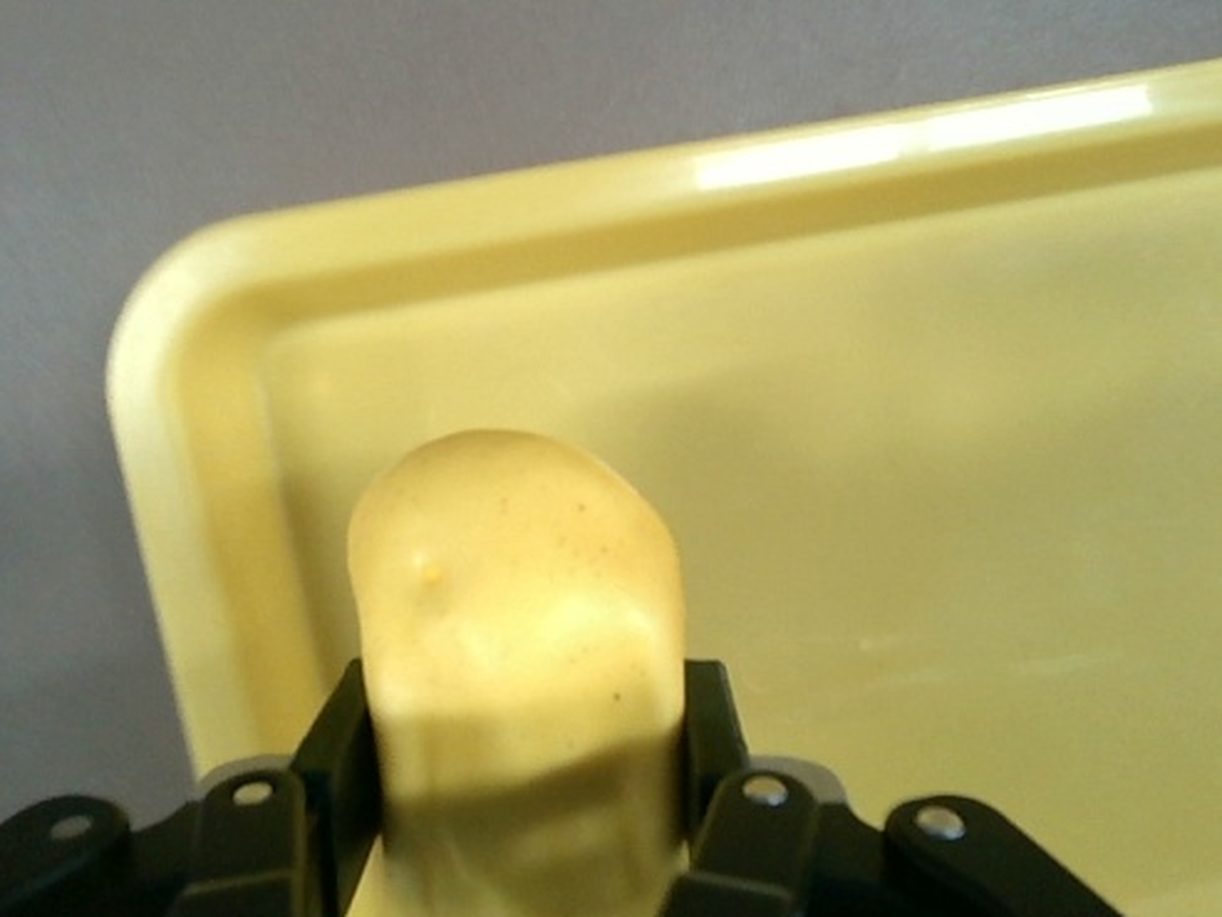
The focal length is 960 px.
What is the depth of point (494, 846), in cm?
13.5
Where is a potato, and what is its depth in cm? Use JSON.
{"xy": [516, 638], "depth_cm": 13.4}
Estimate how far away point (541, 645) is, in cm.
13.4
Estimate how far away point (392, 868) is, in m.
0.140
